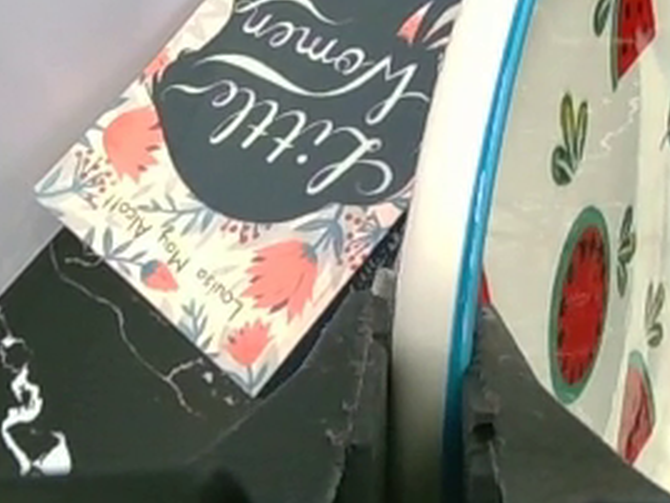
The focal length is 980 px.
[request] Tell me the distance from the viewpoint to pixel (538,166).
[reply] 6.9 inches
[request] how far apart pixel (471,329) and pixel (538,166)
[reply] 2.6 inches
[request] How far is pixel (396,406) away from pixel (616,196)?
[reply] 4.6 inches
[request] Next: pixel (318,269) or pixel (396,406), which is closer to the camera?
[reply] pixel (396,406)
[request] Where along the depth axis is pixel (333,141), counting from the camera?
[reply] 14.1 inches
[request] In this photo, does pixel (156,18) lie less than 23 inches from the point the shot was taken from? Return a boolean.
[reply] true
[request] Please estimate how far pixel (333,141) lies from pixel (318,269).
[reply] 1.9 inches
